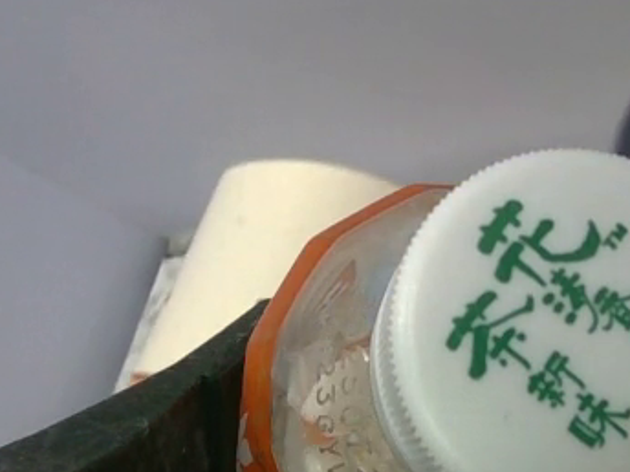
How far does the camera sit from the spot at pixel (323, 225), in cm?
Approximately 54.1 cm
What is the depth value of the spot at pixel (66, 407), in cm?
Approximately 106.8 cm
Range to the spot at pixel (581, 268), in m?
Approximately 0.065 m
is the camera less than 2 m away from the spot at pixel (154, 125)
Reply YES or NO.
YES
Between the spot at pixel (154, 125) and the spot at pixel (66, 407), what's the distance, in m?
Approximately 0.408 m
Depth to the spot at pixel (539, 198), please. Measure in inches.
Approximately 2.7 in
